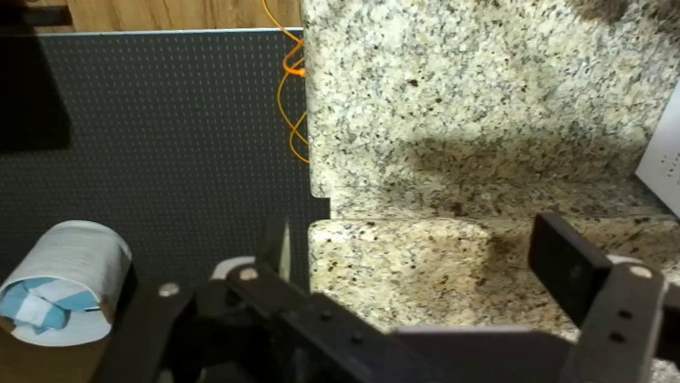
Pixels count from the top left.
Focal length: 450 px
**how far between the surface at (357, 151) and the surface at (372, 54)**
About 134 millimeters.

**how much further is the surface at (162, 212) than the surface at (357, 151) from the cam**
About 1083 millimeters.

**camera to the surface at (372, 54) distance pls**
About 537 millimeters.

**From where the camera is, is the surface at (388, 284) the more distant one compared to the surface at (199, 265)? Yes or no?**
No.

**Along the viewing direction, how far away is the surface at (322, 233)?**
About 553 millimeters.

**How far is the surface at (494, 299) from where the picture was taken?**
About 622 millimeters.

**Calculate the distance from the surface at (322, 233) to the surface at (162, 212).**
About 1320 millimeters.

